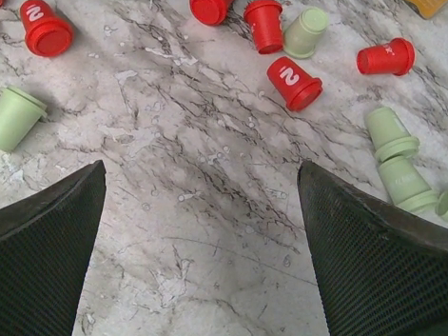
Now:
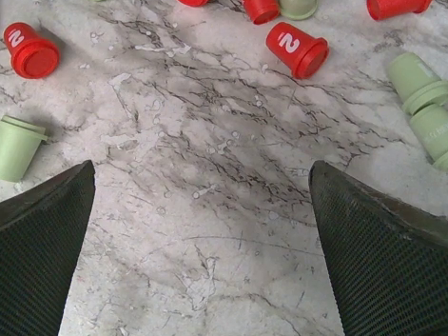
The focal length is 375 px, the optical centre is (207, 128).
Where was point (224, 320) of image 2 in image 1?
[190, 320]
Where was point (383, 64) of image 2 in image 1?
[363, 113]
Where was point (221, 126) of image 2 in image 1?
[214, 138]
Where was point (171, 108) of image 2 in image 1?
[170, 112]
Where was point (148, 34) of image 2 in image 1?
[160, 40]
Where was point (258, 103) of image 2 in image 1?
[250, 124]
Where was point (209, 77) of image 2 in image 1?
[210, 91]
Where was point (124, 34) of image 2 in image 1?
[136, 34]
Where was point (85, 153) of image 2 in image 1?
[80, 138]
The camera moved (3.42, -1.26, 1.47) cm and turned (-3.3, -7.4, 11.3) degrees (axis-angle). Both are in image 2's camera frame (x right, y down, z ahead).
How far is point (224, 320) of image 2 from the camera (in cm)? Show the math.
Match in image 1: (190, 320)
Lens distortion: small
Without the rotation = (190, 320) rotated by (3.3, 7.4, -11.3) degrees = (273, 290)
Parallax in x = 273 - 224 = 49 px
Pixels from centre = 273 - 207 = 66 px
Depth = (focal length * move right - pixels from centre * move ahead) / parallax = (375 * 3.42 - 66 * 1.47) / 49 = (1282.5 - 97.02) / 49 = 1185.48 / 49 = 24.2 cm
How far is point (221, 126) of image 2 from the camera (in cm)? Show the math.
Match in image 1: (214, 138)
Lens distortion: small
Without the rotation = (214, 138) rotated by (3.3, 7.4, -11.3) degrees = (262, 110)
Parallax in x = 262 - 221 = 41 px
Pixels from centre = 262 - 207 = 55 px
Depth = (focal length * move right - pixels from centre * move ahead) / parallax = (375 * 3.42 - 55 * 1.47) / 41 = (1282.5 - 80.85) / 41 = 1201.65 / 41 = 29.3 cm
